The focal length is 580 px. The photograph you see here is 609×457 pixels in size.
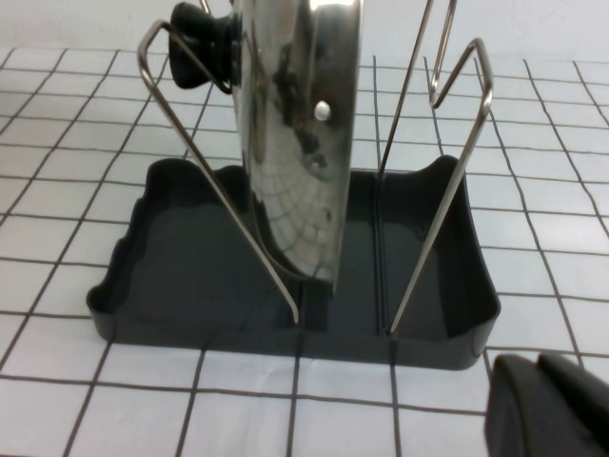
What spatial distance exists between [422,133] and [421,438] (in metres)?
0.307

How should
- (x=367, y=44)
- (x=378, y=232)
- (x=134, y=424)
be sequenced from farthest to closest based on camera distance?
(x=367, y=44)
(x=378, y=232)
(x=134, y=424)

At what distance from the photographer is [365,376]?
345mm

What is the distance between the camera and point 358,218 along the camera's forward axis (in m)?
0.446

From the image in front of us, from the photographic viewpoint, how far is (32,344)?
0.345 meters

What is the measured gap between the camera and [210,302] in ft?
1.253

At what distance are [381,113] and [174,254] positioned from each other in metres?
0.262

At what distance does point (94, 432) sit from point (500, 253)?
30.0 cm

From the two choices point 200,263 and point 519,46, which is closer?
point 200,263

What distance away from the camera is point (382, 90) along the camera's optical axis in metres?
0.593

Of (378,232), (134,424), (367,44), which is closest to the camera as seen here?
(134,424)

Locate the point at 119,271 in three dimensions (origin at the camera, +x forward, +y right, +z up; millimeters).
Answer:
(386, -122, -21)

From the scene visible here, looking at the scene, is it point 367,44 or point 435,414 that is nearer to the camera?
point 435,414

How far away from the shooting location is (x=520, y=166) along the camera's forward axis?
1.693ft

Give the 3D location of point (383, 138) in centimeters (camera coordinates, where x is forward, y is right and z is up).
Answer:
(53.0, 7.4, 9.4)

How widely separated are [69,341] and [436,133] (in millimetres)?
363

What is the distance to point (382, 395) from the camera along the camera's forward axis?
1.105 ft

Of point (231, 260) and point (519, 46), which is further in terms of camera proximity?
point (519, 46)

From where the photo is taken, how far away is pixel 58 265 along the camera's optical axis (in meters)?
0.394

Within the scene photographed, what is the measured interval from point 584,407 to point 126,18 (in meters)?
0.568

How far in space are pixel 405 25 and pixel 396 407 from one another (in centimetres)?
42.8

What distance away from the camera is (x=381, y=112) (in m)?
0.563

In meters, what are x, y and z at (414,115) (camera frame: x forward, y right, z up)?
(0.562, 0.108, 0.122)
